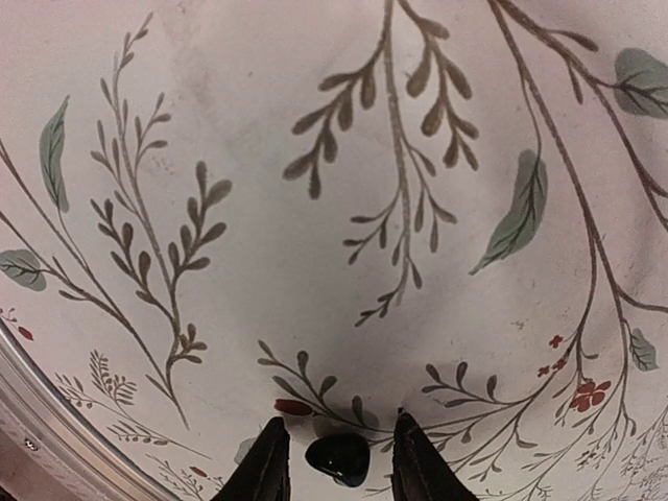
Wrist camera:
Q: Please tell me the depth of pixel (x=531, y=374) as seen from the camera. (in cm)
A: I'd estimate 8.2 centimetres.
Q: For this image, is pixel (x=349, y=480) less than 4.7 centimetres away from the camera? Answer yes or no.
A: no
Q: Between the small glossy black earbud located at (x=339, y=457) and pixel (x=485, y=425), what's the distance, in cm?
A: About 4.4 centimetres apart.
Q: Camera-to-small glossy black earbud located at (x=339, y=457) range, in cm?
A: Maybe 8.9 centimetres.
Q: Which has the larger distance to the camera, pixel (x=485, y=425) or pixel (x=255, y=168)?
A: Pixel (x=485, y=425) is the more distant one.
